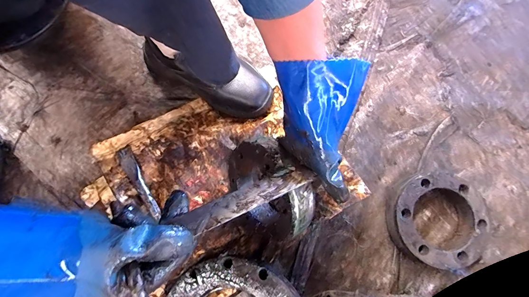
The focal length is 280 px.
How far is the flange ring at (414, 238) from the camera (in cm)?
48.6
